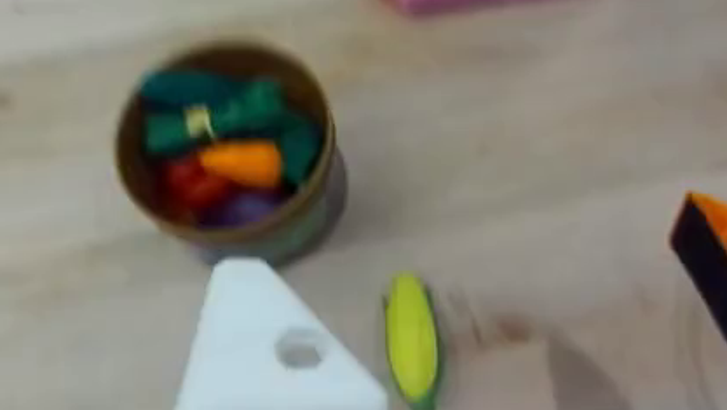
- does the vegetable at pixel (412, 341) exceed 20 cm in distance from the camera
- Yes.
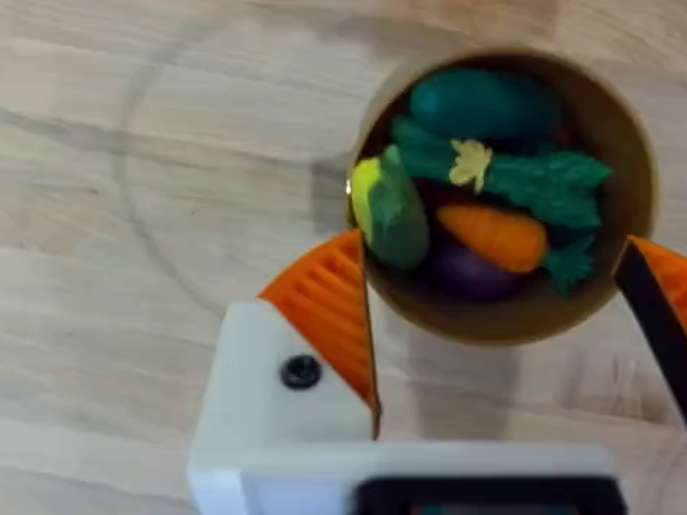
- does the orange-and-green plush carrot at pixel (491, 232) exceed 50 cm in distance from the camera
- No.
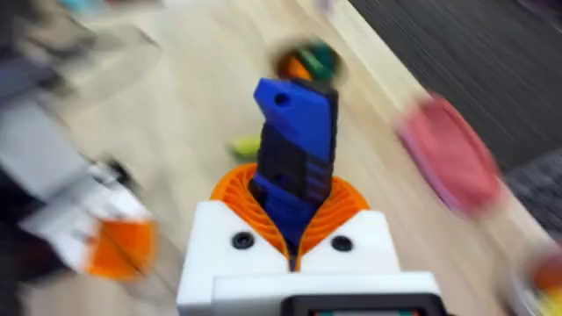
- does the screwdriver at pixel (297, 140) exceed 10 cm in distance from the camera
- Yes.
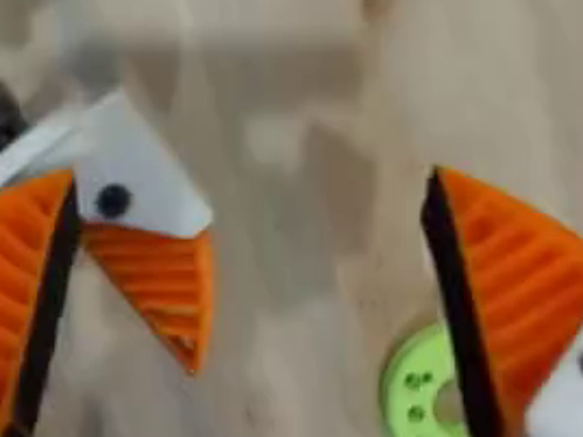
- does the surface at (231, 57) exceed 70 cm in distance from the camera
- No.
